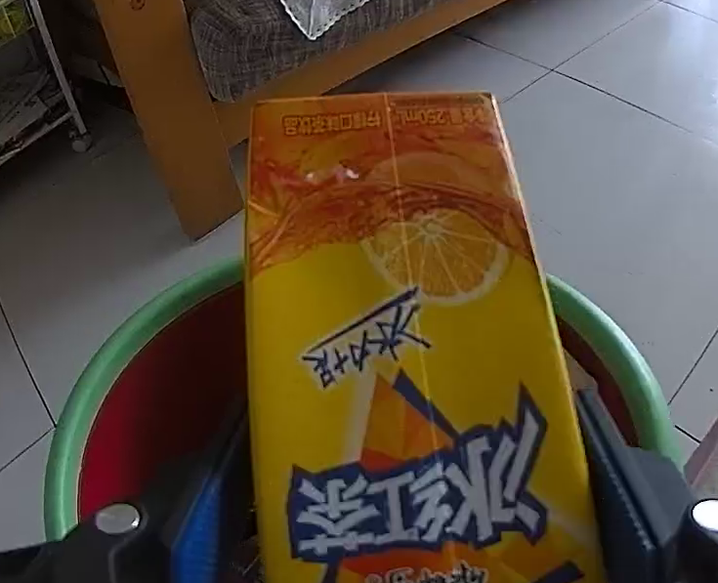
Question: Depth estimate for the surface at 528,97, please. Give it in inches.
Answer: 44.8

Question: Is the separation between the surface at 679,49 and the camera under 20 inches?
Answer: nope

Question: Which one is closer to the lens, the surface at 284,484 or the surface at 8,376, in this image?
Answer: surface at 284,484

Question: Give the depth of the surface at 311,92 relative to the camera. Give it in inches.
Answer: 38.5

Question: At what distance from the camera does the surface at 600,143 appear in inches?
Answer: 40.2

